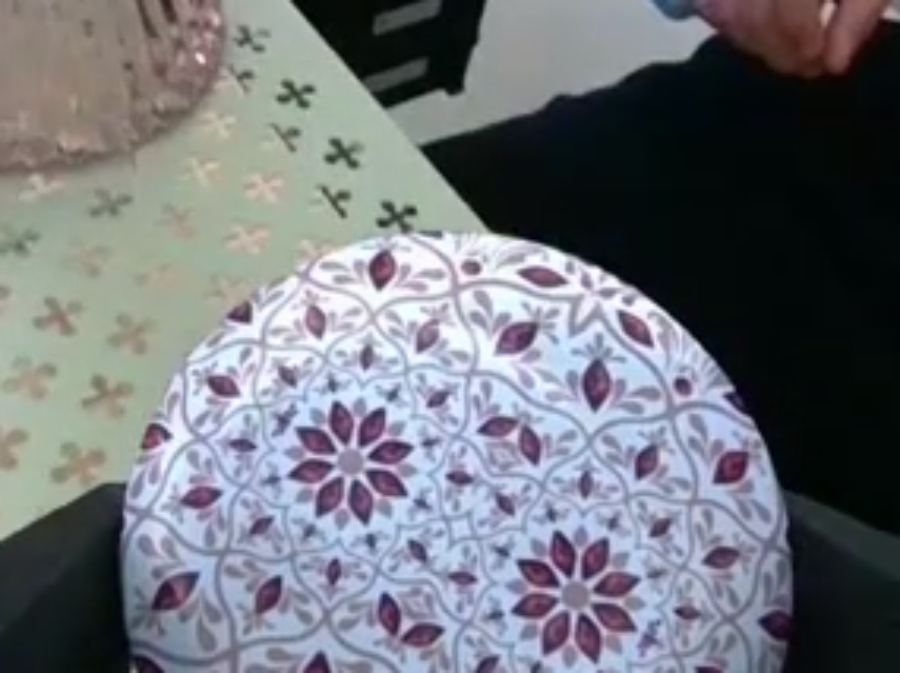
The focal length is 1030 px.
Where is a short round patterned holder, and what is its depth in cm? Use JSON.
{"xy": [456, 567], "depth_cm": 8.7}
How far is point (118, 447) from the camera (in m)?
0.14
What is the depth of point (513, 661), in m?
0.09
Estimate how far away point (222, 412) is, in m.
0.09
